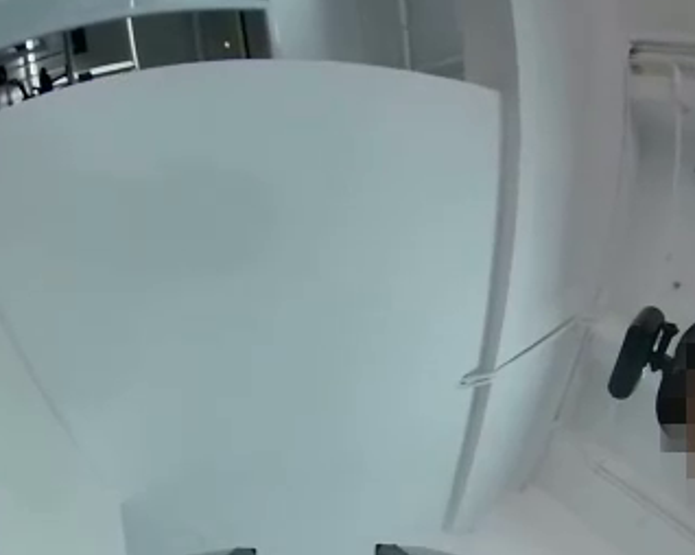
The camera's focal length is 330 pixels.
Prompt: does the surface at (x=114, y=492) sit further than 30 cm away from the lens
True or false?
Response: True

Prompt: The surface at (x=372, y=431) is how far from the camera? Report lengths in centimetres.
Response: 107.3 cm

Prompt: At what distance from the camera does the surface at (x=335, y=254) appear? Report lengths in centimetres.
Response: 84.7 cm

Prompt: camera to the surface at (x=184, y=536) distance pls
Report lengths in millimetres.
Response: 710 mm

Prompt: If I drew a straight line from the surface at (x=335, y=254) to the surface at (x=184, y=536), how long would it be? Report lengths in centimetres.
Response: 94.3 cm

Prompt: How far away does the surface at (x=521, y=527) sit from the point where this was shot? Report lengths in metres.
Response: 1.815 m

